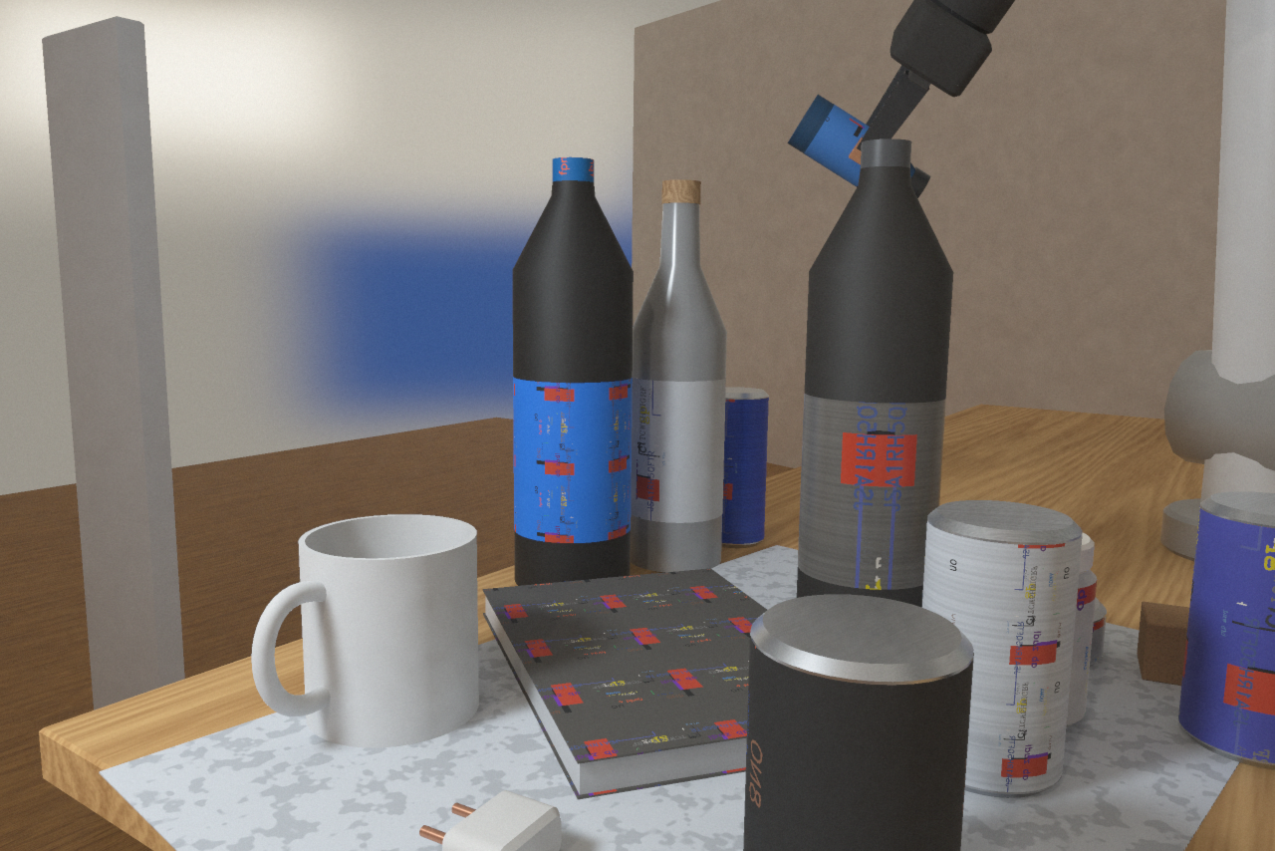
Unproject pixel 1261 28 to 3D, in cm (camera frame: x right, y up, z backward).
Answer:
(46.9, 29.8, -71.9)

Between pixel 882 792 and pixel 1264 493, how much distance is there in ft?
1.046

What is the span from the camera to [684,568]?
747 millimetres

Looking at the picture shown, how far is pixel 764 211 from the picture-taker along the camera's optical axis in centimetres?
511.3

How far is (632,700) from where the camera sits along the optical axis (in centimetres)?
47.9

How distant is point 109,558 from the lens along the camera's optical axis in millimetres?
1657

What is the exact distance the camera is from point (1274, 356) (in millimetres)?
757

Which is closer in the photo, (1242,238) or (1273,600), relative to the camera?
(1273,600)

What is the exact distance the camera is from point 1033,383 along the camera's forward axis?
157.36 inches

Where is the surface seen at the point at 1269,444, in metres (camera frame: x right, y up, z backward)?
(0.499, -0.015, -0.755)

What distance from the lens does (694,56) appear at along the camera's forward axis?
5.435m

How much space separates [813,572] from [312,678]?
12.02 inches

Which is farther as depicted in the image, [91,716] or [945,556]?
[91,716]

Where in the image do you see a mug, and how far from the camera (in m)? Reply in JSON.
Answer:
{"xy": [380, 631], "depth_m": 0.455}

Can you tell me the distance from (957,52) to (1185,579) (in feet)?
1.448

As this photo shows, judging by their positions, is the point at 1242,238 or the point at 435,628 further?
the point at 1242,238

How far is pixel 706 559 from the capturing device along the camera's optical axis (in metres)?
0.755

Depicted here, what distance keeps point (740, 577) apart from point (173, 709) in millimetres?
401
